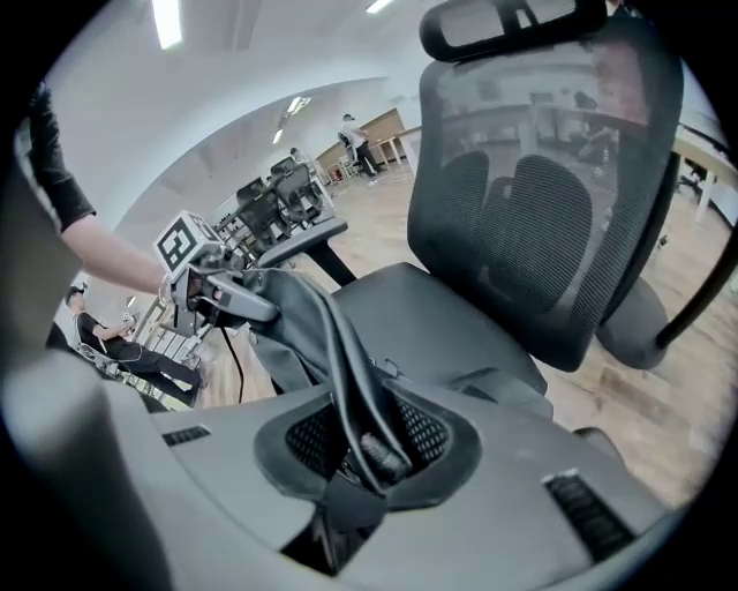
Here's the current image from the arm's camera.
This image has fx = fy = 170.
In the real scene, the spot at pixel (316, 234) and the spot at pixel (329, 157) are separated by 5.81 meters, point to point.
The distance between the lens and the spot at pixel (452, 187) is 0.31 meters.
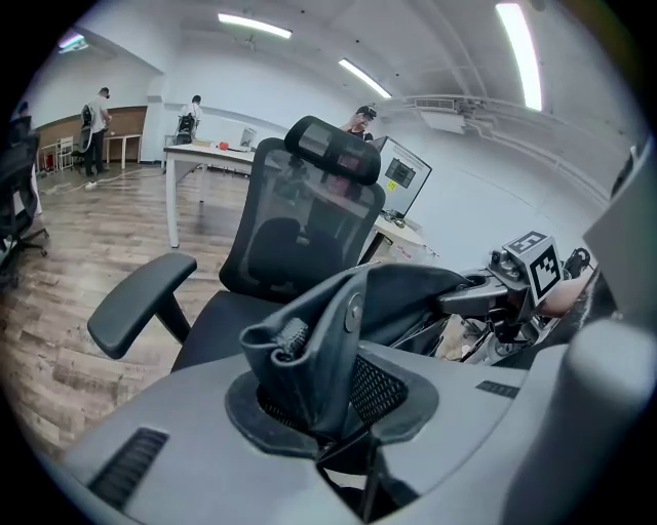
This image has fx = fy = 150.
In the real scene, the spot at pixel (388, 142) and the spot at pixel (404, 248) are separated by 2.24 meters, point to point.
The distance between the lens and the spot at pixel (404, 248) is 2.71 meters.
